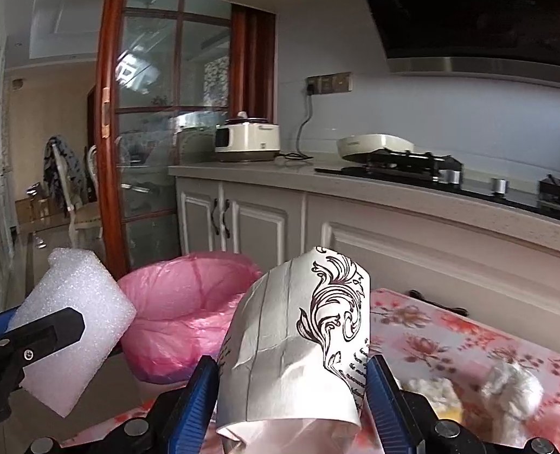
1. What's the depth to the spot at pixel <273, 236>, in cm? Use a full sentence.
In camera coordinates, the spot at pixel <273, 236> has a depth of 93.1 cm.
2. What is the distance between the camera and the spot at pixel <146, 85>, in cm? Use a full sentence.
The spot at pixel <146, 85> has a depth from the camera of 136.0 cm.
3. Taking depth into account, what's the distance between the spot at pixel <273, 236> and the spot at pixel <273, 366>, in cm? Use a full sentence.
The actual distance between the spot at pixel <273, 236> and the spot at pixel <273, 366> is close to 84.2 cm.
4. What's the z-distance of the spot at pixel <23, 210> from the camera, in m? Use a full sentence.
From the lens, the spot at pixel <23, 210> is about 4.269 m away.
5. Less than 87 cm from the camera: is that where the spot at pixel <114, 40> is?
no
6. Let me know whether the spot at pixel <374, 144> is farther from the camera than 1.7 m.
no
